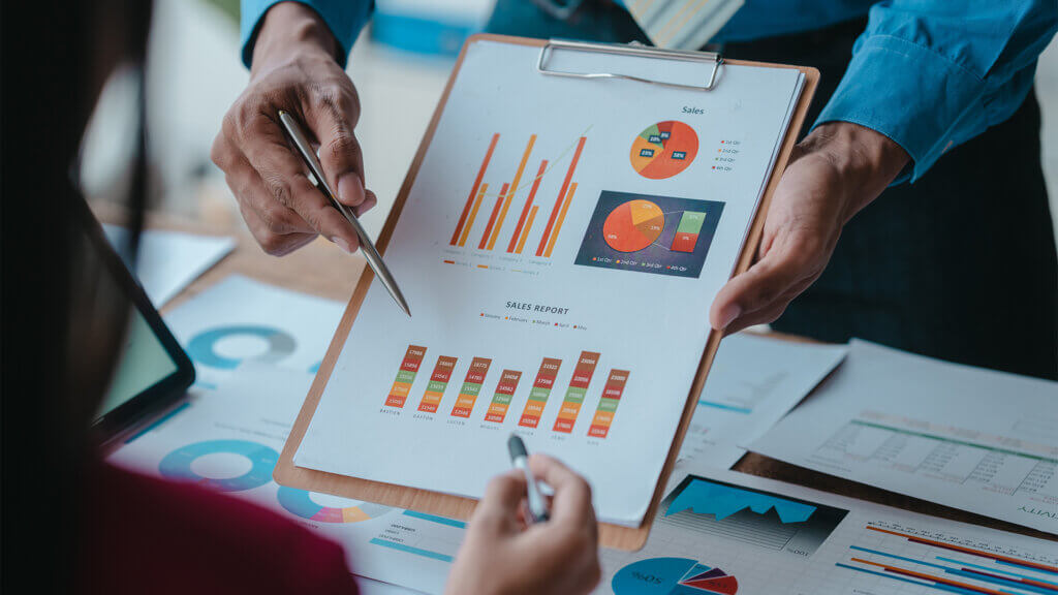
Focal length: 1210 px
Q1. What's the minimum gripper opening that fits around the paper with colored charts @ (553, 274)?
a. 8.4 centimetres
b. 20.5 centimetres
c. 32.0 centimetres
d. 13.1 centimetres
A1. b

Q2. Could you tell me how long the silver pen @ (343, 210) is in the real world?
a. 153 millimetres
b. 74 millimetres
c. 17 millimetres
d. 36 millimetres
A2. a

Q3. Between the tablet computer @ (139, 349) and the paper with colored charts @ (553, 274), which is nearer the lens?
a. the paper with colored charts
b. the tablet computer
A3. a

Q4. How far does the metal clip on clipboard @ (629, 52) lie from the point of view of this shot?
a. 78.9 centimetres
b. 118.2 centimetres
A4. a

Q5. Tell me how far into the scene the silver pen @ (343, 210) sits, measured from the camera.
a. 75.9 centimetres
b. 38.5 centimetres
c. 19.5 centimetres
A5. a

